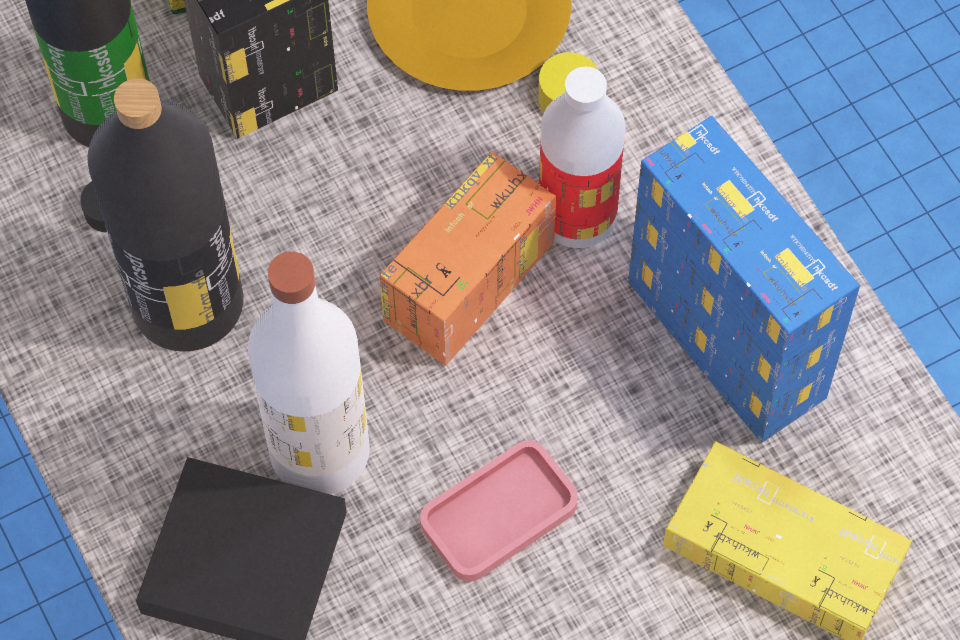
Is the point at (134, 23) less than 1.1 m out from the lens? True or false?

False

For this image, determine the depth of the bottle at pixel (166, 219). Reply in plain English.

The distance from the camera to the bottle at pixel (166, 219) comes out to 1.76 m.

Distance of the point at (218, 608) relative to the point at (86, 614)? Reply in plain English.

The vector from the point at (86, 614) to the point at (218, 608) has a length of 0.80 m.

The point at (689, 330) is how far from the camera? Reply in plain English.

The estimated depth of the point at (689, 330) from the camera is 1.92 m.

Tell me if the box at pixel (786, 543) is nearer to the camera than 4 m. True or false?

True

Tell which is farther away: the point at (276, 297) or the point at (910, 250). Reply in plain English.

Of the point at (276, 297) and the point at (910, 250), the camera is farther from the point at (910, 250).

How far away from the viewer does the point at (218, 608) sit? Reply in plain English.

The estimated depth of the point at (218, 608) from the camera is 1.84 m.

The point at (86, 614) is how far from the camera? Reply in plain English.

The point at (86, 614) lies at roughly 2.60 m from the camera.

